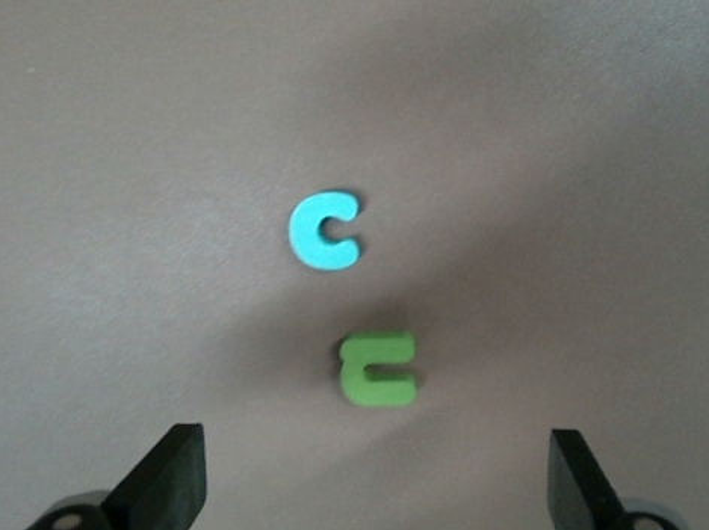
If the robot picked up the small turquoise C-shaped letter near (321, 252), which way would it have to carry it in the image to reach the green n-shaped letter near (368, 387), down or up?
down
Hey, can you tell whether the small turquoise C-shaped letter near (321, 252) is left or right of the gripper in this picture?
left
